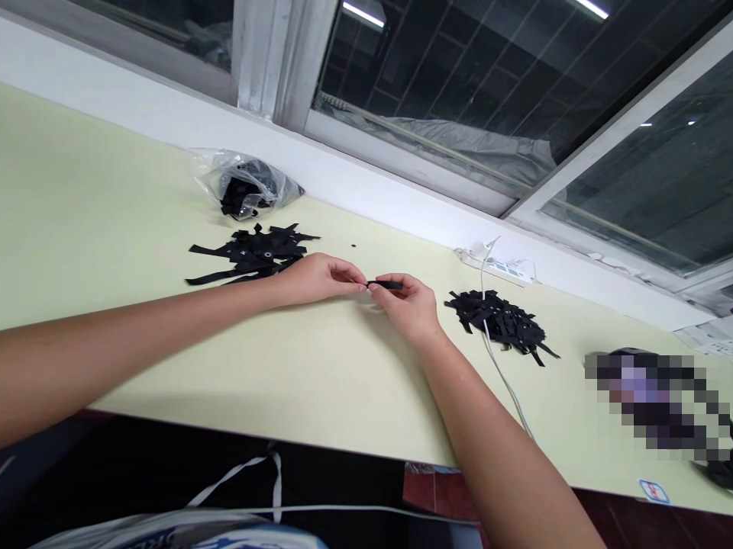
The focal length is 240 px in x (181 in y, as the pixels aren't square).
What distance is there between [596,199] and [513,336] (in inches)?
55.14

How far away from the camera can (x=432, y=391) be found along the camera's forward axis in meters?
0.276

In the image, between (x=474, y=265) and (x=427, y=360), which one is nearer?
(x=427, y=360)

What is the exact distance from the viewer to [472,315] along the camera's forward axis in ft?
1.467

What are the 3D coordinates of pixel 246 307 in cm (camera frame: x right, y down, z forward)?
(-11.8, 4.4, 25.5)

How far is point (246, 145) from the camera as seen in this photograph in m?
0.593

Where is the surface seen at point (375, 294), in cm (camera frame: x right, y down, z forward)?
(1.3, 3.8, 34.8)

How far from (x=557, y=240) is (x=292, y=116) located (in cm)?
86.2

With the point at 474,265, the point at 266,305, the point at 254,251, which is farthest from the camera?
the point at 474,265

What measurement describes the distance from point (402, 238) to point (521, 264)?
365 millimetres

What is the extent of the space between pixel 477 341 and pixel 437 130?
2.689ft

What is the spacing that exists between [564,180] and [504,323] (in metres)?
0.519

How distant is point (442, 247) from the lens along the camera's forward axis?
0.691 m

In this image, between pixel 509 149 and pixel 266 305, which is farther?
pixel 509 149

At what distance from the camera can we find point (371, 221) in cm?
66.3

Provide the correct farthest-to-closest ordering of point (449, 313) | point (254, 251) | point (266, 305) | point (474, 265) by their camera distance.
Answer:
point (474, 265), point (449, 313), point (254, 251), point (266, 305)

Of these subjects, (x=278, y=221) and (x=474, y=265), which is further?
(x=474, y=265)

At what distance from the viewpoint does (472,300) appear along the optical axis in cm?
47.4

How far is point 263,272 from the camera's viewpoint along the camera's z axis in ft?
1.227

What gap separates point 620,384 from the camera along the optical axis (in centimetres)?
40.3

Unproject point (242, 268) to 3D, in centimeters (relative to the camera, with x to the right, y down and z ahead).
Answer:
(-17.3, -1.1, 36.2)

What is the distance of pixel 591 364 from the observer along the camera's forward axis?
0.451 m

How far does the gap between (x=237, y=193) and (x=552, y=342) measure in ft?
2.476
